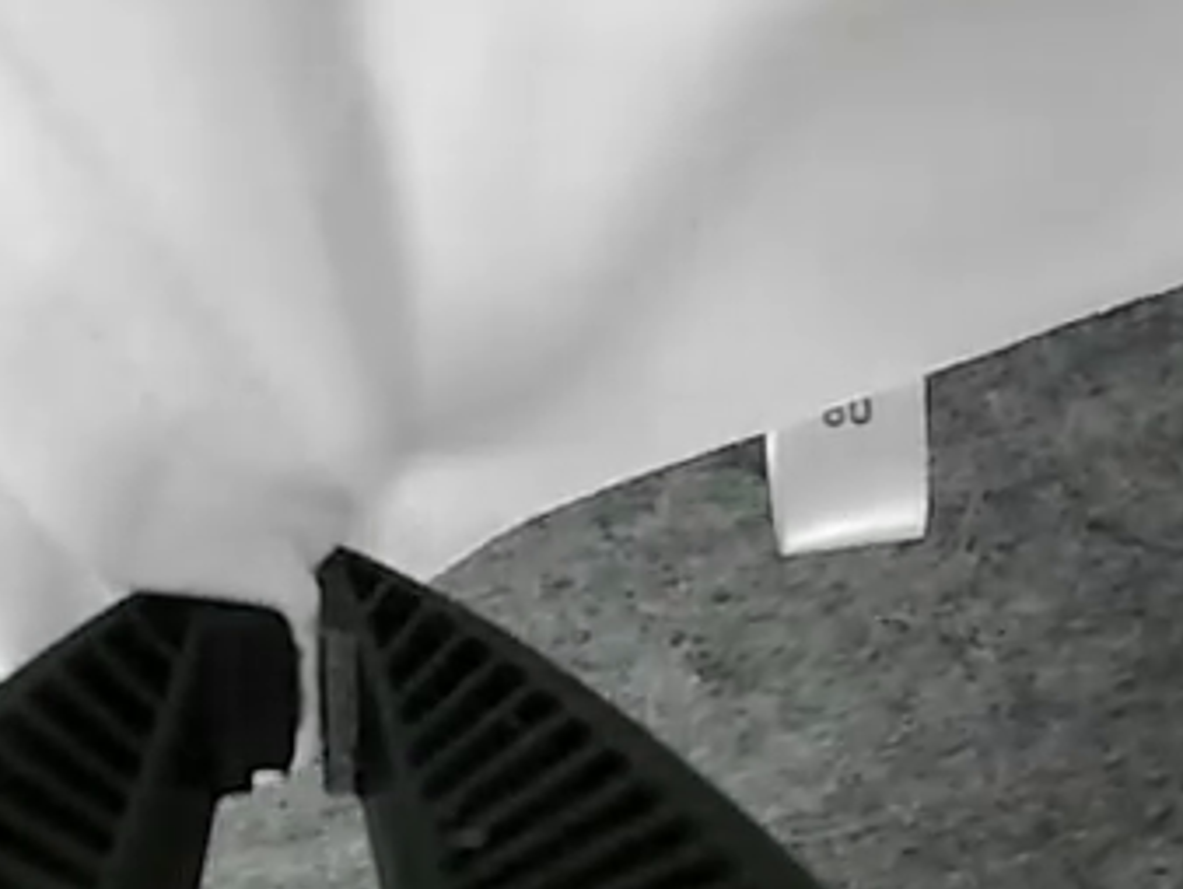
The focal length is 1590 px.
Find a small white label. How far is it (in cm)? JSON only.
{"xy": [848, 470], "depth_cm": 14.9}
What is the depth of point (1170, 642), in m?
0.18
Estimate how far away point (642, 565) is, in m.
0.16
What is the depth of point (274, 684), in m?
0.12
